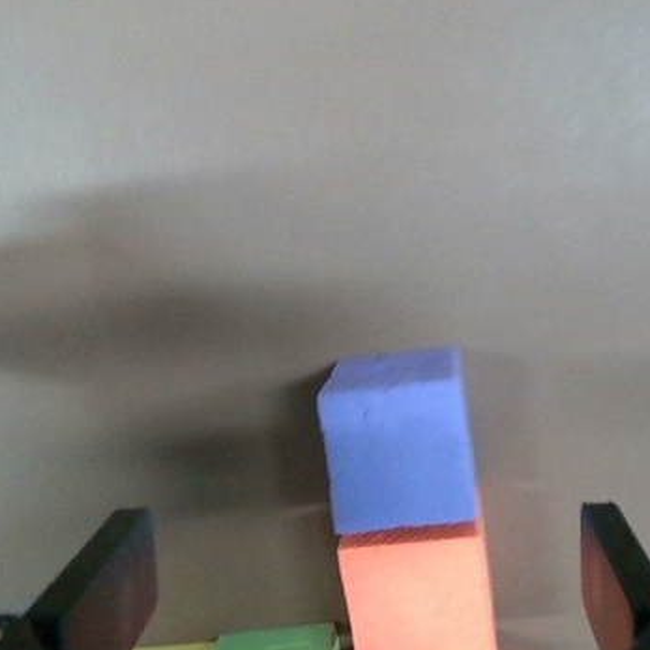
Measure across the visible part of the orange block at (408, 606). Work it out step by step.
True size ≈ 5.7 cm
Edges: (349, 612), (491, 598)
Apparent size = √((491 − 349)² + (612 − 598)²) = 143 px
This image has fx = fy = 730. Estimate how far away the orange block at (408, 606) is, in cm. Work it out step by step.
Distance = focal length × true size ÷ apparent size = 730 × 5.7 ÷ 143 = 29.1 cm
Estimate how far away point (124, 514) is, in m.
0.142
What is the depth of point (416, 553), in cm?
28.9
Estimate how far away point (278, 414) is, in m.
0.351
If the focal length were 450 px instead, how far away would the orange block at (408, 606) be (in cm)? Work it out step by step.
Distance = focal length × true size ÷ apparent size = 450 × 5.7 ÷ 143 = 17.9 cm
